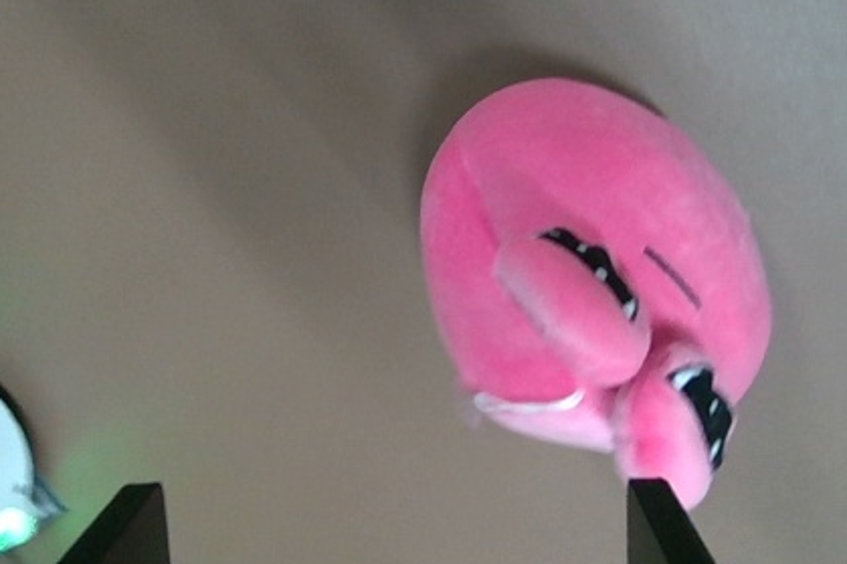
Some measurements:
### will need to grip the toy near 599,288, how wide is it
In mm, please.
171 mm

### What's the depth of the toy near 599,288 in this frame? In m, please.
0.262 m

